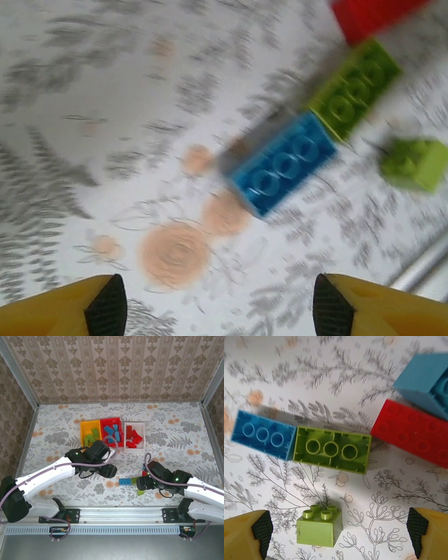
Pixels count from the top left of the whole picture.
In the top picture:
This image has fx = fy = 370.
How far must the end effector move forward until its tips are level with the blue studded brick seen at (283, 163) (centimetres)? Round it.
Approx. 12 cm.
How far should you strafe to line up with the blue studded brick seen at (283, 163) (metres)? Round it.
Right by 0.04 m.
